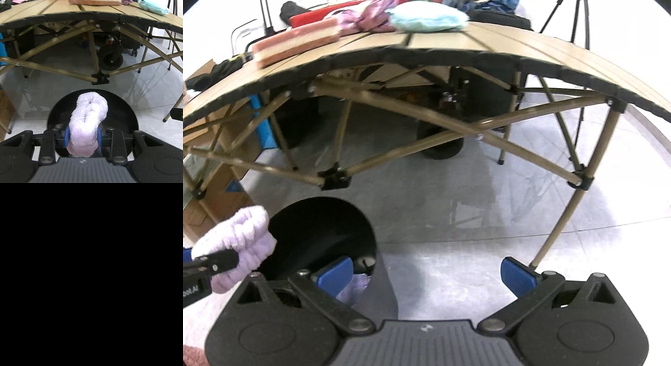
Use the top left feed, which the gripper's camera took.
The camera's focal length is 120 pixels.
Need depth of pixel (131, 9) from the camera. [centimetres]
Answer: About 19.7 centimetres.
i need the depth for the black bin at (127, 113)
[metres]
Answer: About 0.321 metres.
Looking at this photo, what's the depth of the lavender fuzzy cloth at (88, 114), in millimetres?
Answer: About 136 millimetres.
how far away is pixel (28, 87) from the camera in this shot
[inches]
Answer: About 28.4 inches.
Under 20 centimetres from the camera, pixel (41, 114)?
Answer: No.
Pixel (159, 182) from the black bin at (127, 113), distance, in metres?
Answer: About 0.292 metres.
